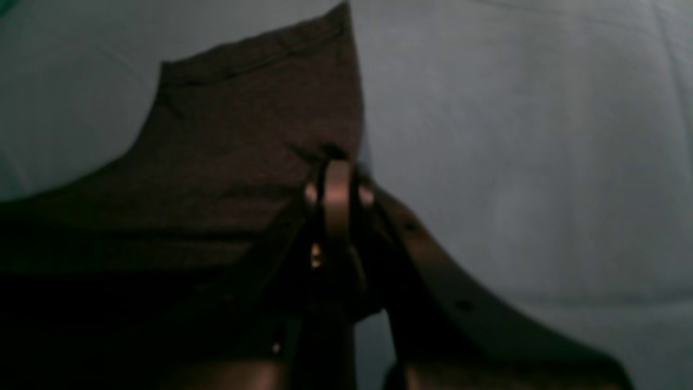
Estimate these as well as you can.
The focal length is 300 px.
[request] Depth reading at point (637, 196)?
[reply] Roughly 15.8 centimeters from the viewpoint.
[request] Is point (152, 34) set back farther from the camera than point (576, 278)?
[reply] yes
[request] Which is at less depth: point (639, 239) or point (60, 141)?
[reply] Point (639, 239) is closer.
[request] From the camera, how far is point (524, 105)?
[reply] 17.9 centimeters, roughly.
[request] Tell me how far into the scene point (691, 245) sits, measured from the camera.
[reply] Close to 14.9 centimeters.
[request] Based on this photo, what's the distance between point (60, 141) and point (637, 196)?
[reply] Estimated: 44.5 centimeters.
